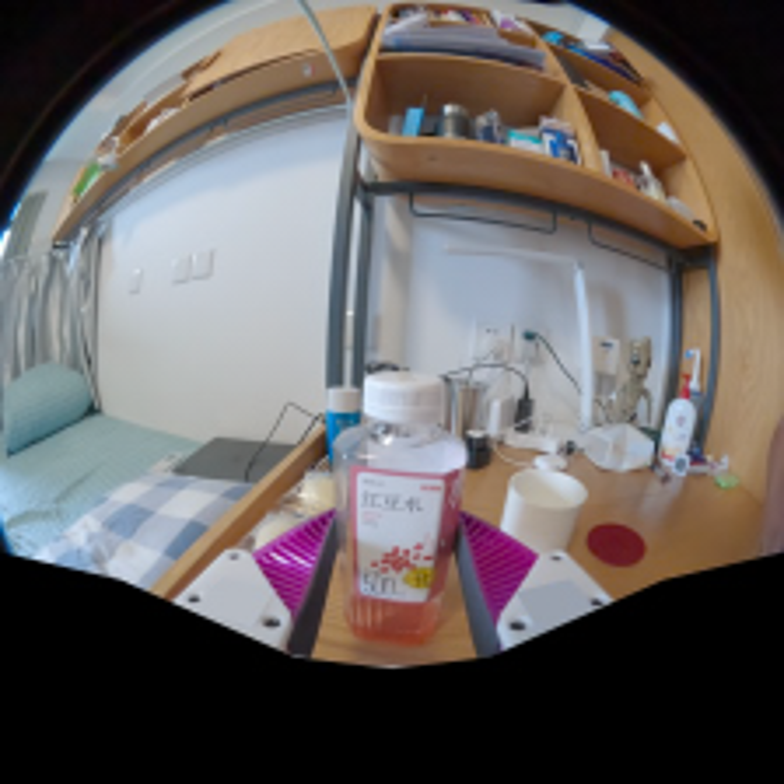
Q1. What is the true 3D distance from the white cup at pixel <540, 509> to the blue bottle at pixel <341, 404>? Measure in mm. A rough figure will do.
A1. Approximately 281 mm.

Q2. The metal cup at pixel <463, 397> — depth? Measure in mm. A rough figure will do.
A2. Approximately 524 mm.

